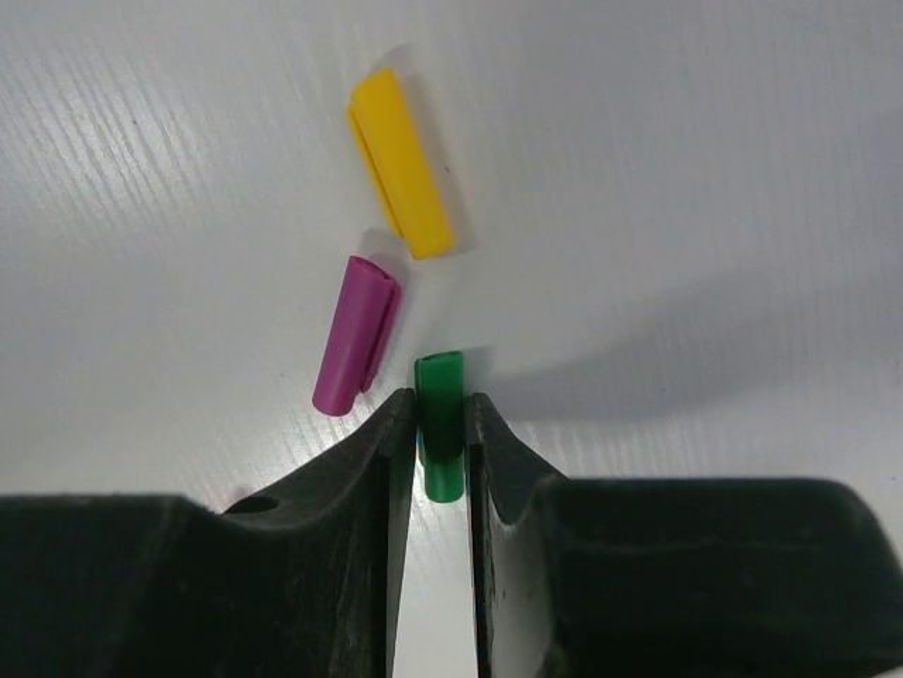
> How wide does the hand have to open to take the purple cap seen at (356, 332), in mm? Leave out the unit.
14
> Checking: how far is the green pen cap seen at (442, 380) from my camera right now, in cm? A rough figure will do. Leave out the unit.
14
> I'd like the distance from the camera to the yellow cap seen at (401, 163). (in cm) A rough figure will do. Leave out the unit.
13
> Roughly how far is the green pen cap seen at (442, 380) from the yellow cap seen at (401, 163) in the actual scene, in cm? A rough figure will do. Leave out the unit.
5
